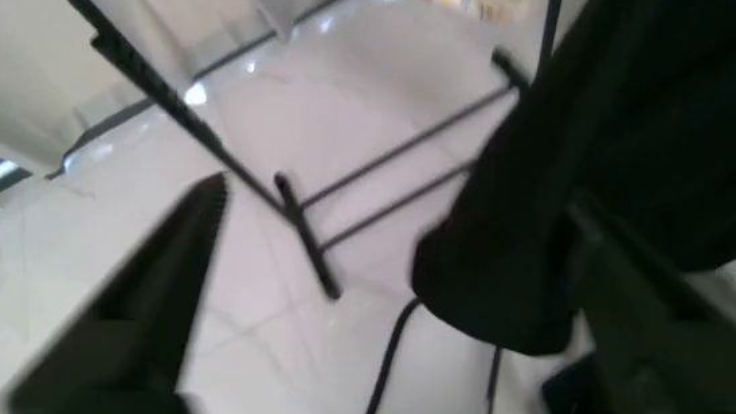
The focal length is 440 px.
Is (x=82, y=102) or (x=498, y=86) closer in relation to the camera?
(x=498, y=86)

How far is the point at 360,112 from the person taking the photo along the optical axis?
4.316 ft

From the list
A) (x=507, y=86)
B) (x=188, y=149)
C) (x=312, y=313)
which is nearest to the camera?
(x=312, y=313)

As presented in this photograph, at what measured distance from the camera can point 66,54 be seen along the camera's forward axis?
1.26 metres

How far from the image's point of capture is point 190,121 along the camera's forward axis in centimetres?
69.8

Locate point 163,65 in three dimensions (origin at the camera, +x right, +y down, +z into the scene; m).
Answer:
(-0.672, -0.465, 1.385)

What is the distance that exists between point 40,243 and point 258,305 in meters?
0.82

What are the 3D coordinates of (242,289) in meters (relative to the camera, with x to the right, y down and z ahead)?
(-0.337, 0.222, 1.160)

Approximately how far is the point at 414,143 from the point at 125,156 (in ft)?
3.22

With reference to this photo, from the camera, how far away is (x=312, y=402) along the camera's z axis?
1013 mm

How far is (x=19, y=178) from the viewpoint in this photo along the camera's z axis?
4.814 ft

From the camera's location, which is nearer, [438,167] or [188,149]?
[438,167]

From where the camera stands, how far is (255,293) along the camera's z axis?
1146mm

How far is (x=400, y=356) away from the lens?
101.2 cm

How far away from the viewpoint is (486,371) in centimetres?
96.6

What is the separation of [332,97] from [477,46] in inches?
18.31

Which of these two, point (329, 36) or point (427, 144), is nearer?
point (427, 144)

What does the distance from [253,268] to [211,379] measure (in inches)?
11.58

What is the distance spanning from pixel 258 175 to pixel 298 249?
285 mm

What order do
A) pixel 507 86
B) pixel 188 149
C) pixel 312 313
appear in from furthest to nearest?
1. pixel 188 149
2. pixel 507 86
3. pixel 312 313

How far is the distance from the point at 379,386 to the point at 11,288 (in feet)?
3.94

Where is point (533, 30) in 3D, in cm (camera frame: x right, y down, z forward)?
(49.1, -52.4, 130.1)

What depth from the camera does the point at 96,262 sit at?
1290mm
